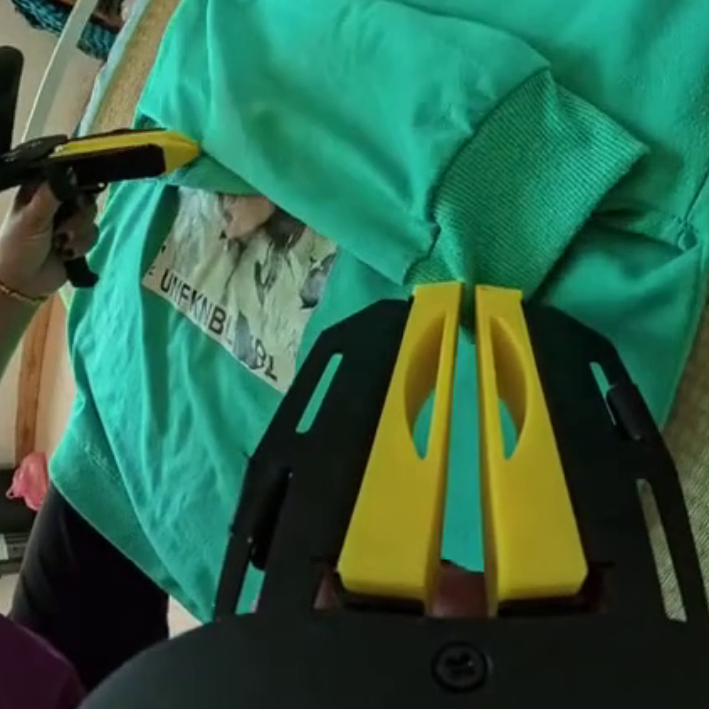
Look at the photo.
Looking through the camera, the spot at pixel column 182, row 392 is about 34.2 centimeters away.
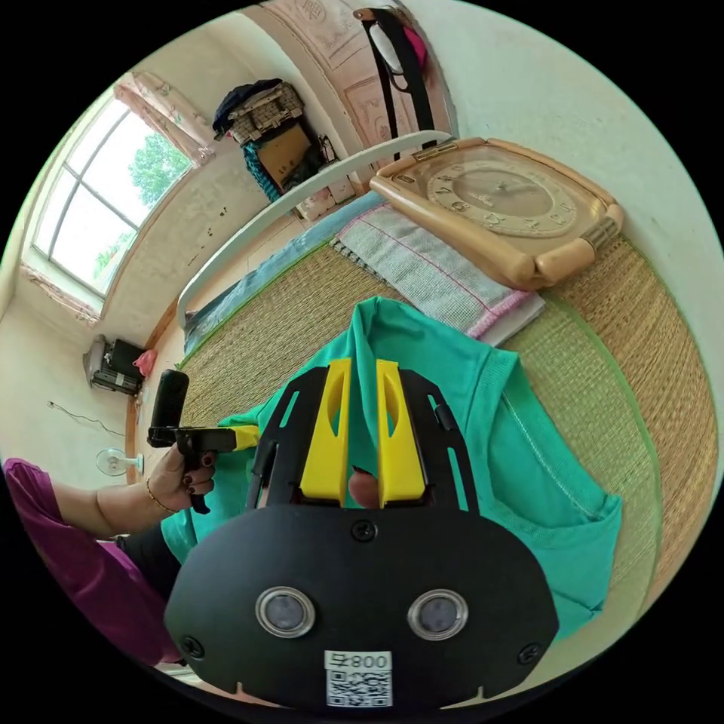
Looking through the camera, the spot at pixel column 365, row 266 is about 29.6 centimeters away.
